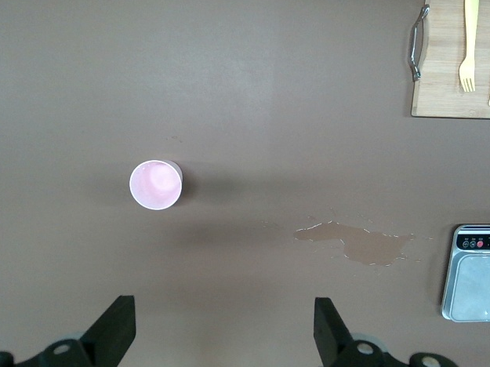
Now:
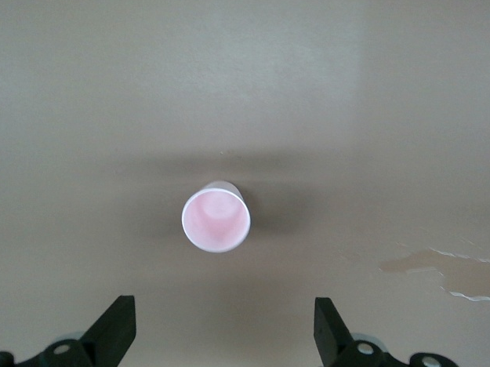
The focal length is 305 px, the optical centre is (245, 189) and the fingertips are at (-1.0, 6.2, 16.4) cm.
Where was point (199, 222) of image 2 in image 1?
[145, 188]
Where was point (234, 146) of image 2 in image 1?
[177, 133]
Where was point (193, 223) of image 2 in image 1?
[139, 187]
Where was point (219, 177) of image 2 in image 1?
[166, 157]
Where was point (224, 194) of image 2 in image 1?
[164, 165]
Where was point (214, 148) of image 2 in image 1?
[161, 134]
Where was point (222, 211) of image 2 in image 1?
[163, 181]
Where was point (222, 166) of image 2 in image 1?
[167, 149]
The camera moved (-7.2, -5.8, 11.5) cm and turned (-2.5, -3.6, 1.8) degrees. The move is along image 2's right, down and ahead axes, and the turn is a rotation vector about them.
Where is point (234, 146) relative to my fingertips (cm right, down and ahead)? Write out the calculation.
Same point in image 1: (177, 133)
Lens distortion: small
Corrected for the turn = (177, 133) rotated by (2.5, 3.6, -1.8) degrees = (194, 122)
Shift in x = 194 - 234 = -40 px
Pixels from centre = 194 - 245 = -51 px
Depth = (focal length * move right - pixels from centre * move ahead) / shift = (305 * (-7.2) - (-51) * 11.5) / (-40) = (-2196 - (-586.5)) / (-40) = -1609.5 / (-40) = 40.2 cm
Right of the camera = (x - centre x) * depth / focal length = (234 - 245) * 40.2 / 305 = -1.4 cm
Down from the camera = (y - centre y) * depth / focal length = (146 - 189) * 40.2 / 305 = -5.7 cm
From the fingertips = (right, down, depth) - fingertips = (-1.4, -5.7, 40.2) - (-1.0, 6.2, 16.4) = (-0.4, -11.9, 23.8) cm
Is that point where the fingertips would close? no
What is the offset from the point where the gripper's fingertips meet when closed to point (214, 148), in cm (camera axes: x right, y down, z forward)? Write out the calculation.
Same point in image 1: (161, 134)
Lens distortion: small
Corrected for the turn = (161, 134) rotated by (2.5, 3.6, -1.8) degrees = (179, 123)
Shift in x = 179 - 214 = -35 px
Pixels from centre = 179 - 245 = -66 px
Depth = (focal length * move right - pixels from centre * move ahead) / shift = (305 * (-7.2) - (-66) * 11.5) / (-35) = (-2196 - (-759)) / (-35) = -1437 / (-35) = 41.1 cm
Right of the camera = (x - centre x) * depth / focal length = (214 - 245) * 41.1 / 305 = -4.2 cm
Down from the camera = (y - centre y) * depth / focal length = (148 - 189) * 41.1 / 305 = -5.5 cm
From the fingertips = (right, down, depth) - fingertips = (-4.2, -5.5, 41.1) - (-1.0, 6.2, 16.4) = (-3.2, -11.7, 24.7) cm
Is that point where the fingertips would close? no
